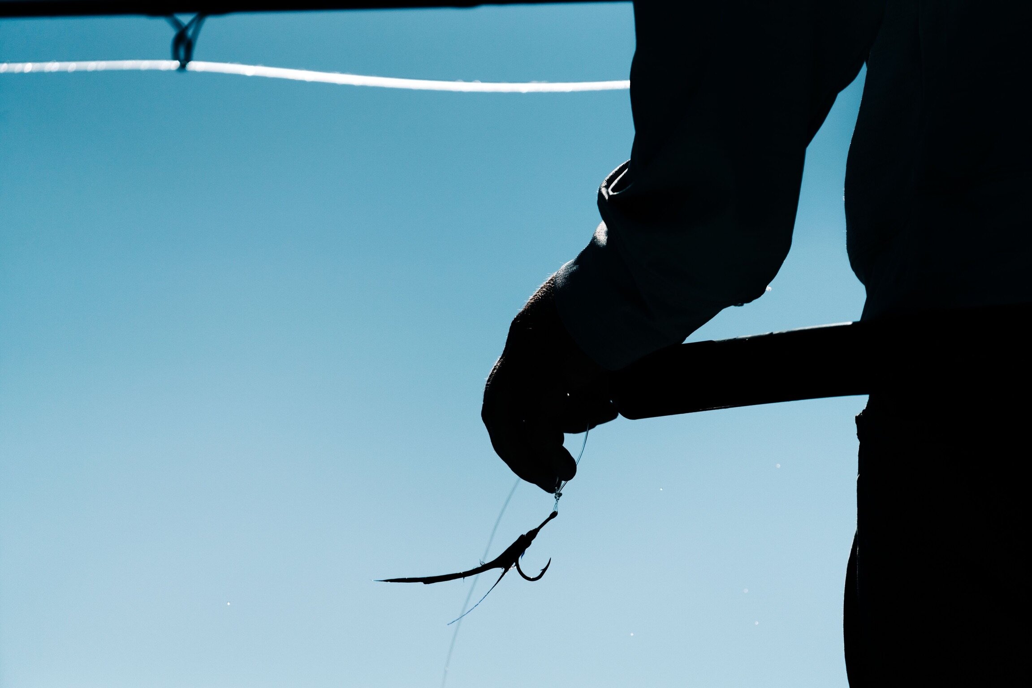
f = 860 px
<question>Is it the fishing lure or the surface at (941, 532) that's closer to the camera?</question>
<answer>surface at (941, 532)</answer>
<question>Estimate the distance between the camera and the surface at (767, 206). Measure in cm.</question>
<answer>33.6</answer>
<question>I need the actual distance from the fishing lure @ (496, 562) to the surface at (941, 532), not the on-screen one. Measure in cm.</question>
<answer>23.8</answer>
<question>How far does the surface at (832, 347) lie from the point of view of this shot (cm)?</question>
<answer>33.1</answer>
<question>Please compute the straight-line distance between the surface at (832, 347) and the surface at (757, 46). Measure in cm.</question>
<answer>12.2</answer>
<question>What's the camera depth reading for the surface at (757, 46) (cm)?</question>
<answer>33.9</answer>
